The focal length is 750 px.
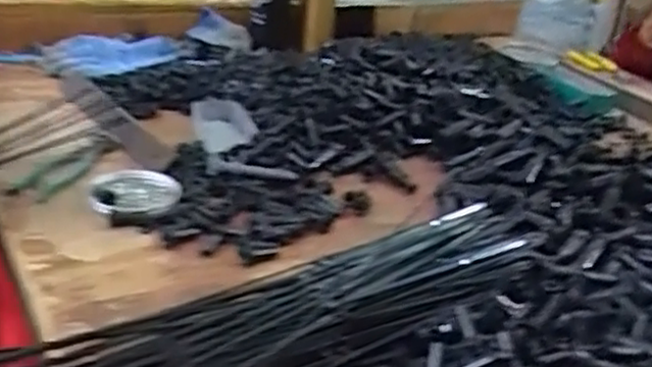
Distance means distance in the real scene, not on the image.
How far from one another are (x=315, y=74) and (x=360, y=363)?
0.566m

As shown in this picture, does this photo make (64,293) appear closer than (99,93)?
Yes

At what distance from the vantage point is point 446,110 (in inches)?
39.46

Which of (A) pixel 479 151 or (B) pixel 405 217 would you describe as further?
(A) pixel 479 151

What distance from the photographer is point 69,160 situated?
84.0cm

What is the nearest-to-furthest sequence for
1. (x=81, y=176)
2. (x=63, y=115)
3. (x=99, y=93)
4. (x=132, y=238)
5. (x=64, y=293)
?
(x=64, y=293) < (x=132, y=238) < (x=81, y=176) < (x=63, y=115) < (x=99, y=93)

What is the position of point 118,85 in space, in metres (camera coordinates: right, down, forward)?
(-0.280, -0.133, 1.019)

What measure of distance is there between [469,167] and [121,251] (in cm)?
42.3

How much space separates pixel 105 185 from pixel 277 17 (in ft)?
2.072

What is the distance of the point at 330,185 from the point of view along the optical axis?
0.834m

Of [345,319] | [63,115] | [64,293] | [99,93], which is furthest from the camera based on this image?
[99,93]

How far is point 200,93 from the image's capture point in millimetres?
1014

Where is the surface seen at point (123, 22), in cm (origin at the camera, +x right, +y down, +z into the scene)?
(-30.1, -24.0, 112.7)

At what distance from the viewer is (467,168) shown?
895 millimetres

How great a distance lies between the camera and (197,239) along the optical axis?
0.717 meters

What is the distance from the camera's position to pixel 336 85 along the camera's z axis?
1024mm

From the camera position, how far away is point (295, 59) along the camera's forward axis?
1.082 m

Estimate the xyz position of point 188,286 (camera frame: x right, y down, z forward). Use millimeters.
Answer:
(-120, 90, 654)

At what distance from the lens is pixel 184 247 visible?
0.710 metres

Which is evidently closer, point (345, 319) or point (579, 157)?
point (345, 319)

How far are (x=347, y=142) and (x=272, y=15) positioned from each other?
0.487 m

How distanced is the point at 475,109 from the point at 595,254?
0.363 m

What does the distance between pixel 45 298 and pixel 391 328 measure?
11.13 inches
